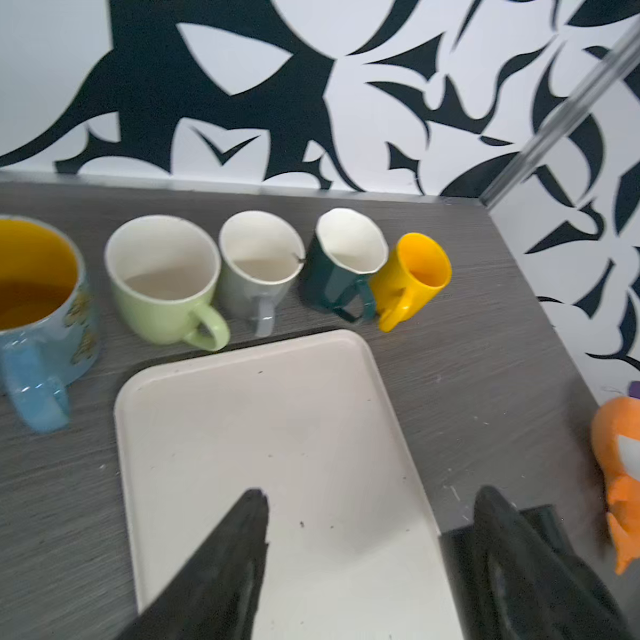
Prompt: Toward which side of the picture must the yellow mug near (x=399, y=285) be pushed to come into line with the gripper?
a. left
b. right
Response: a

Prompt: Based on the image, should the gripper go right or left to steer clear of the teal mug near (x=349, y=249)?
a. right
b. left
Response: a

